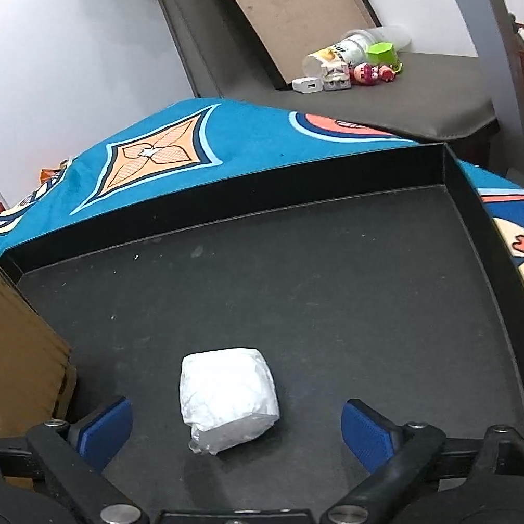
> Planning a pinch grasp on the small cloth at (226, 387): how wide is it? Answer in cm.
Approx. 4.2 cm
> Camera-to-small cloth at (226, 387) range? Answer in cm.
Approx. 16.2 cm
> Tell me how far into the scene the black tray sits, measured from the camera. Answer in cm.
Approx. 21.2 cm
